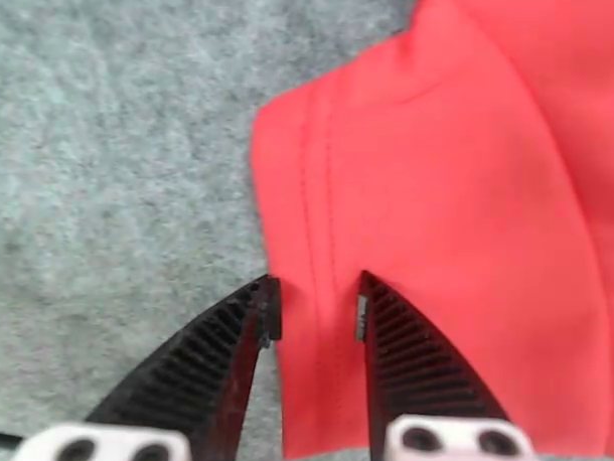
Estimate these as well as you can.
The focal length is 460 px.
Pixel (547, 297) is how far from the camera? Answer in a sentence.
Pixel (547, 297) sits 0.122 m from the camera.
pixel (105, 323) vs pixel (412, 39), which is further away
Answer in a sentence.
Between pixel (105, 323) and pixel (412, 39), the object deeper in the scene is pixel (105, 323).
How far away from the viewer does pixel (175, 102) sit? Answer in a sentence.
From the viewpoint of this photo, pixel (175, 102) is 0.102 m away.
